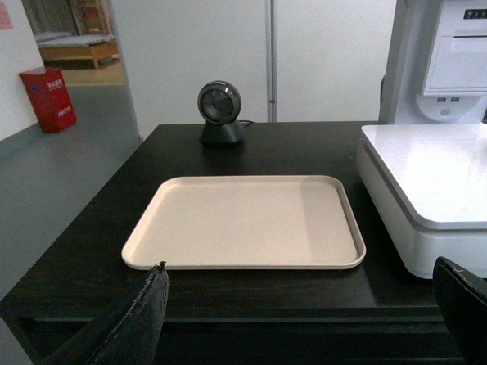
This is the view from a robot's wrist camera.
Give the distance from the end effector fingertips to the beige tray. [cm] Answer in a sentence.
It measures 40.5 centimetres.

